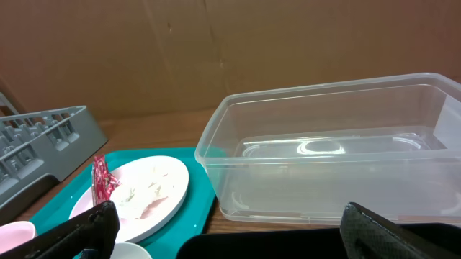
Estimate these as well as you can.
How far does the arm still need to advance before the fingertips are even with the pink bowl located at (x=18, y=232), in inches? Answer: Something like 6.3 inches.
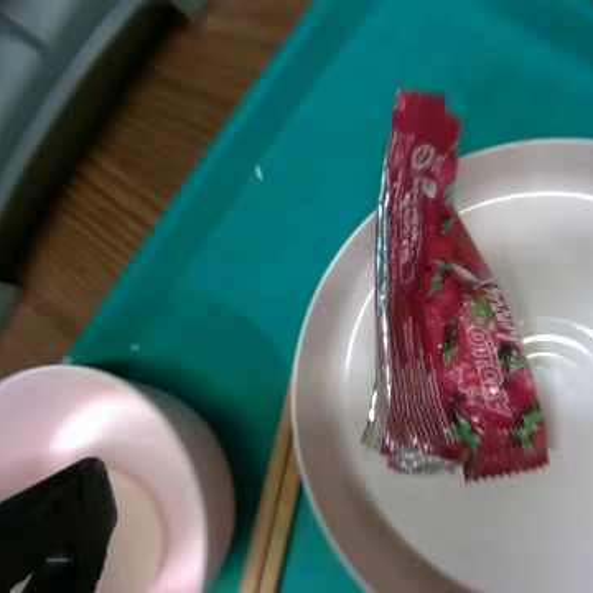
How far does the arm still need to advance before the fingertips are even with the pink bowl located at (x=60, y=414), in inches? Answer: Something like 4.3 inches.
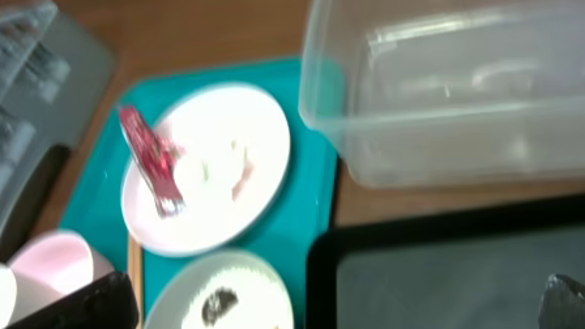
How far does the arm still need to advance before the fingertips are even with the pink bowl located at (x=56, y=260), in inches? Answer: Something like 9.7 inches.
